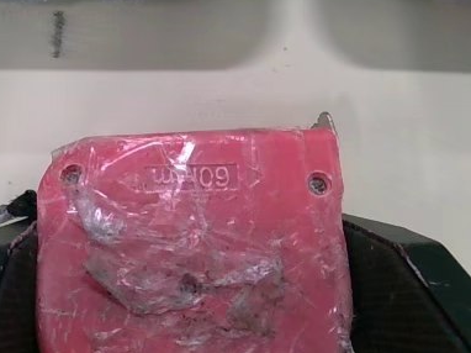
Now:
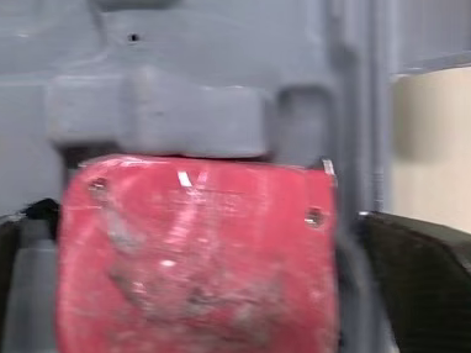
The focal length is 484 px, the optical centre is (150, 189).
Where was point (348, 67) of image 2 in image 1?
out of view
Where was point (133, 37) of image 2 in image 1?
out of view
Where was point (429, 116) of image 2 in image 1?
out of view
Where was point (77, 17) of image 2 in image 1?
out of view
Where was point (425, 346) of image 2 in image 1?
on the gripper
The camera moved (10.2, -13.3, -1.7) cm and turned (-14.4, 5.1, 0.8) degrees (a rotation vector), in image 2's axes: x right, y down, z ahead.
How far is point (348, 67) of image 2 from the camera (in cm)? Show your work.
Same point in image 1: out of view, so can't triangulate
Depth ~ 10.2 cm
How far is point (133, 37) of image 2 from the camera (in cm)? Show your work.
Same point in image 1: out of view, so can't triangulate
Depth ~ 10.8 cm
